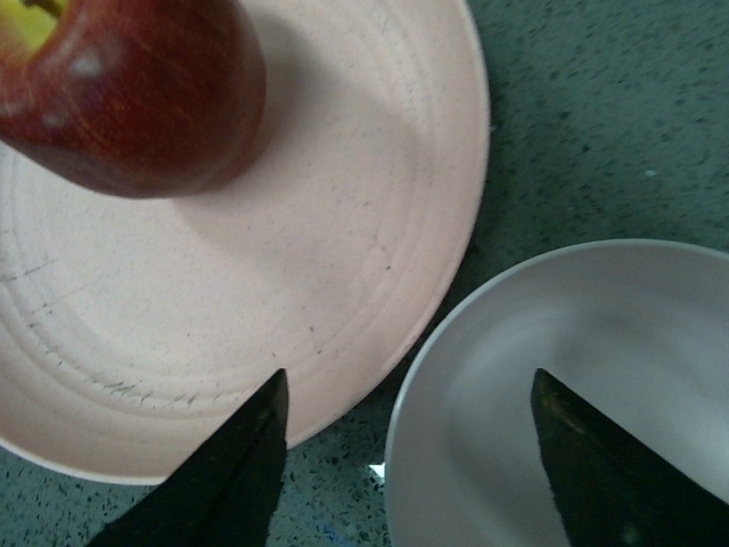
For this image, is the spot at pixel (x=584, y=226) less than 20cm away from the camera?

yes

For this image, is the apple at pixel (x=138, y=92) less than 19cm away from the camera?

yes

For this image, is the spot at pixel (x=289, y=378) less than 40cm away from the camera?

yes

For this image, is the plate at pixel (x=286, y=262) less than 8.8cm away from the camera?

no

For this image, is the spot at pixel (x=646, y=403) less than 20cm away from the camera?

yes

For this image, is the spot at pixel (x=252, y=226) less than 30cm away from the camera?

yes

